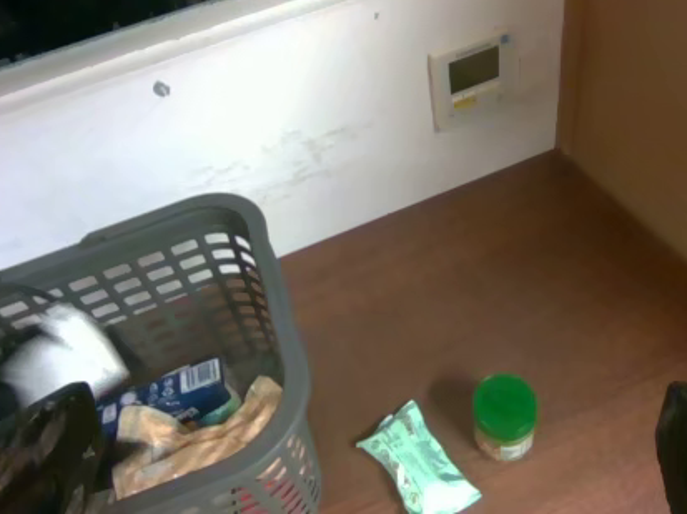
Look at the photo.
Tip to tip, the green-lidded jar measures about 9.2 cm.
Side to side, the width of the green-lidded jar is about 6.1 cm.
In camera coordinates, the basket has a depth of 59.4 cm.
